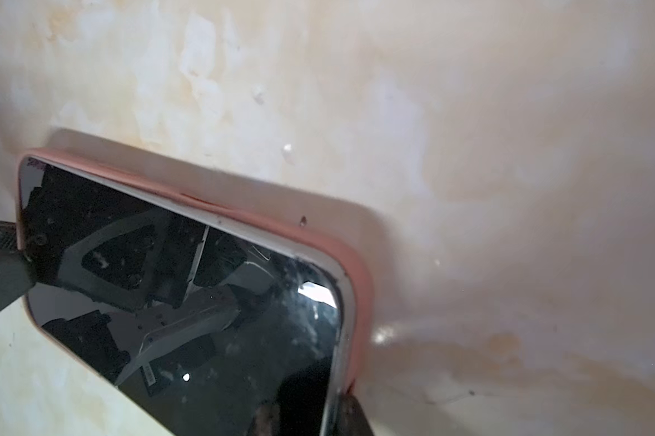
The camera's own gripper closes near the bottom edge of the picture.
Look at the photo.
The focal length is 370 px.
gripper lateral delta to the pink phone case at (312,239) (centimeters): 0.3 right
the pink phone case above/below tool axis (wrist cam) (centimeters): 3.4 up
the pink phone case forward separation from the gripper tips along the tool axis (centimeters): 2.6
